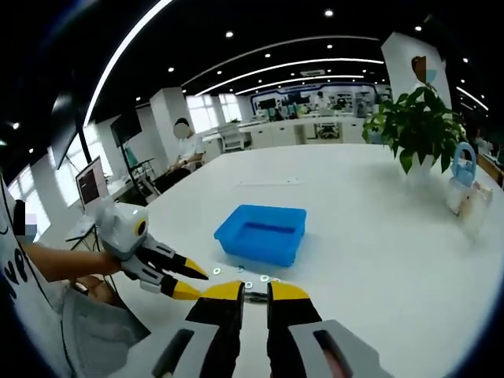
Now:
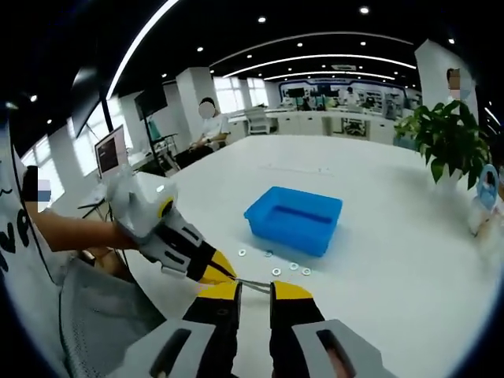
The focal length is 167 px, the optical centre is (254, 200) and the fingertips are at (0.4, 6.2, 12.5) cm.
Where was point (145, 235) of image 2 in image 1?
[128, 250]
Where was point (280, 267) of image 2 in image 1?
[252, 280]
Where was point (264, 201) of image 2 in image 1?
[233, 220]
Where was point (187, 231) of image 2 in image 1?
[160, 248]
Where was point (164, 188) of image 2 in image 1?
[138, 211]
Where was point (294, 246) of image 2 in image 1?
[263, 260]
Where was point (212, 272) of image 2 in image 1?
[183, 286]
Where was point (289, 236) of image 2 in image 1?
[256, 251]
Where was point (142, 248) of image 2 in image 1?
[123, 264]
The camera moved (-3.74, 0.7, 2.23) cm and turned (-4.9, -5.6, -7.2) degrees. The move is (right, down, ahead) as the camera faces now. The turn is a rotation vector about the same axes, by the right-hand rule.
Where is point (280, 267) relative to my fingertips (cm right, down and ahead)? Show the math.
Same point in image 1: (252, 280)
Lens distortion: too large to triangulate
Depth ≈ 26.4 cm
Right of the camera ≈ 4.5 cm
Down from the camera ≈ 11.3 cm
From the fingertips = (right, down, depth) − fingertips = (4.5, 11.3, 26.4) − (0.4, 6.2, 12.5) = (4.1, 5.1, 13.9) cm
Between the fingers? no
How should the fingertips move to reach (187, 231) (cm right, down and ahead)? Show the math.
Same point in image 1: (160, 248)
Lens distortion: too large to triangulate
Depth ≈ 21.0 cm
Right of the camera ≈ -9.1 cm
Down from the camera ≈ 4.1 cm
From the fingertips = (right, down, depth) − fingertips = (-9.1, 4.1, 21.0) − (0.4, 6.2, 12.5) = (-9.5, -2.1, 8.5) cm
Between the fingers? no
